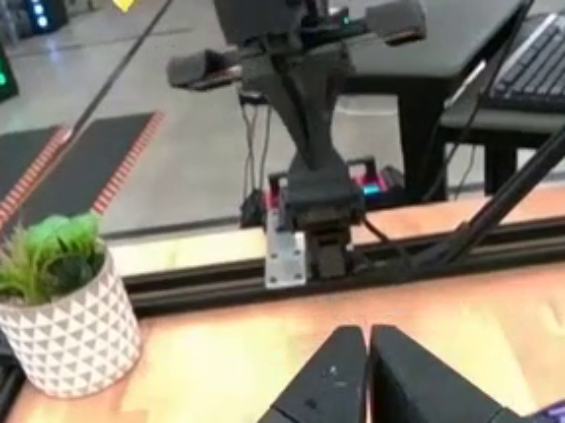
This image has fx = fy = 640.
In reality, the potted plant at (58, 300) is 0.127 metres wide.
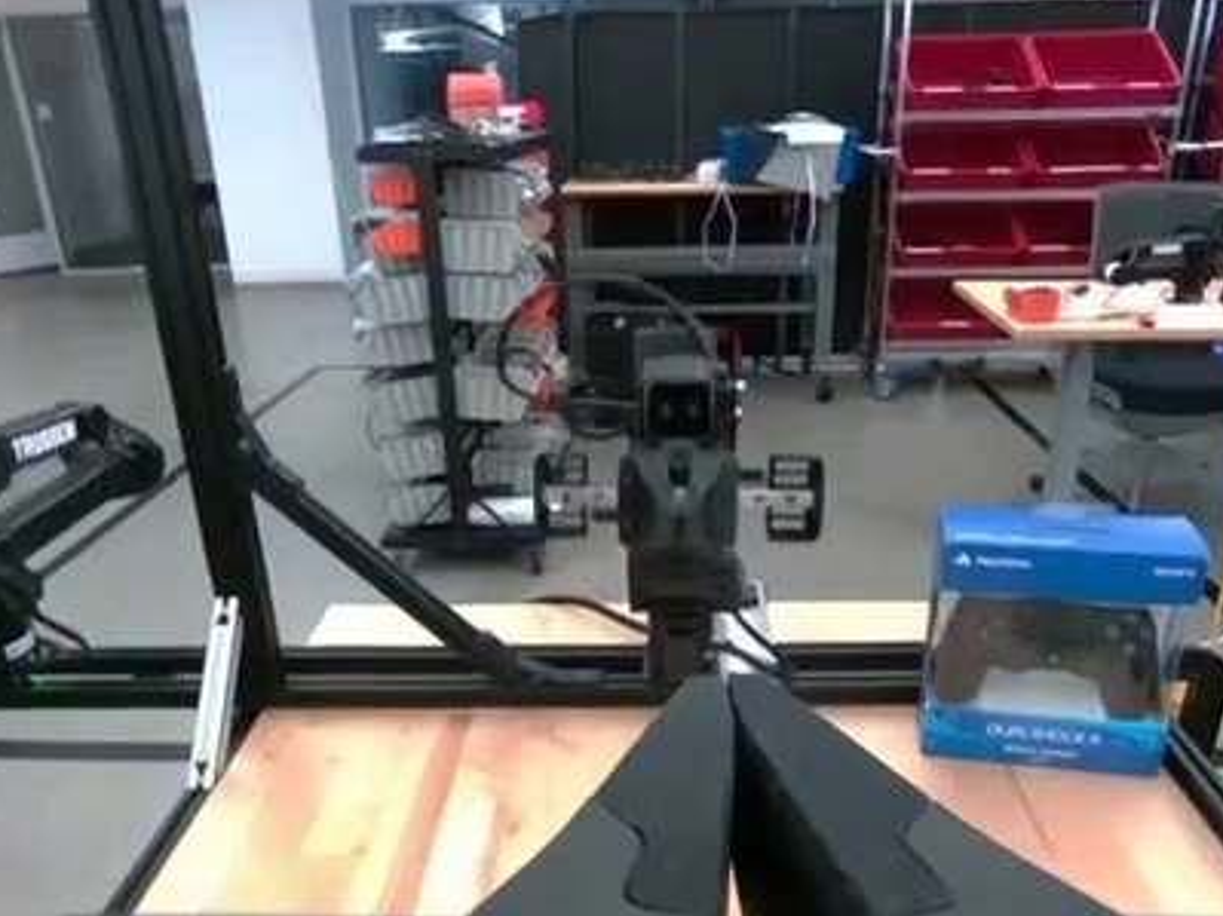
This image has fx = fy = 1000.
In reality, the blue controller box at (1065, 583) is 0.164 metres wide.
